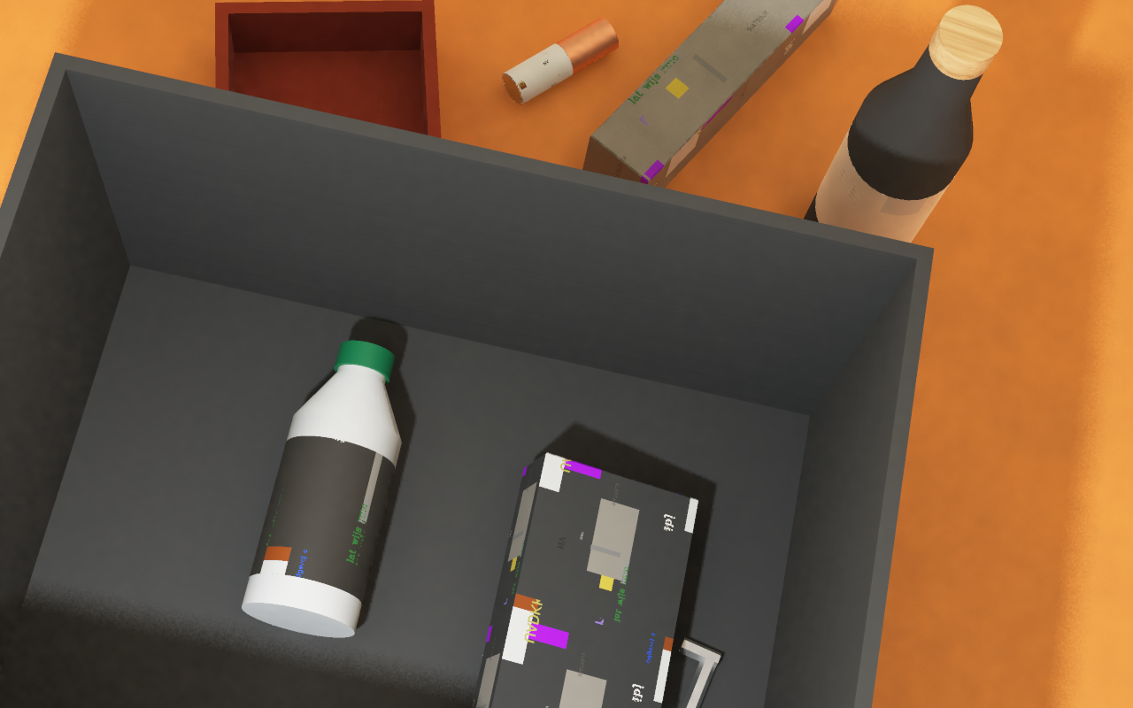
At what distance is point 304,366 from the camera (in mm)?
988

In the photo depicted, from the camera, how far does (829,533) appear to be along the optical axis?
2.845ft

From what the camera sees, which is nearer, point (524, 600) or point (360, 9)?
point (524, 600)

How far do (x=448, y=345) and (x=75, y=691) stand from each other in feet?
0.88

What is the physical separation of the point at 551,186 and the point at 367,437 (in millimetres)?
187

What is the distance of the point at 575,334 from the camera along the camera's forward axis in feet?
3.16

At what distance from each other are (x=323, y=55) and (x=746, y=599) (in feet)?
1.31

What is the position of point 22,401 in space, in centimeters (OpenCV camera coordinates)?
(-25.4, 2.2, 84.5)

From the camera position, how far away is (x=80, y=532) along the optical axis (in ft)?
3.10

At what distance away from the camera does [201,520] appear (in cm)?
95.2

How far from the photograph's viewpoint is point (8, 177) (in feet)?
3.33

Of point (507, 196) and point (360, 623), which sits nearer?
point (507, 196)

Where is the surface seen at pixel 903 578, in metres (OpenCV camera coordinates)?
(0.183, 0.122, 0.981)

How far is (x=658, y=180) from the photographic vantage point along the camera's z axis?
101.9 centimetres

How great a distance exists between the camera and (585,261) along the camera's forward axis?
876 mm

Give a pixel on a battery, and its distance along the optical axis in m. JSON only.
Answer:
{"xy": [560, 60], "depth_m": 1.051}

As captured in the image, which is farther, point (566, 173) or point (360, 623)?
point (360, 623)

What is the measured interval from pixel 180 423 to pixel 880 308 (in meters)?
0.38
